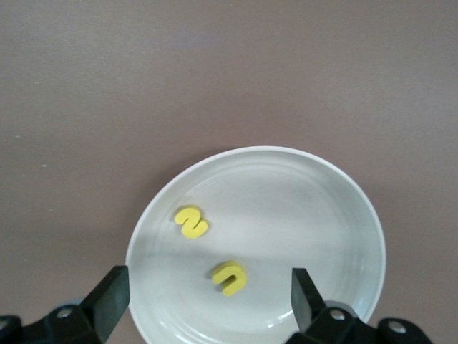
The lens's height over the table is 0.212 m.
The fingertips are 0.061 m off the table.
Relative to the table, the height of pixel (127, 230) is 0.000 m.
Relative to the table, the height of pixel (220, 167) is 0.015 m.
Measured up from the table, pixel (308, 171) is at 0.016 m.
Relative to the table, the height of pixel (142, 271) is 0.017 m.
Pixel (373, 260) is 0.022 m above the table.
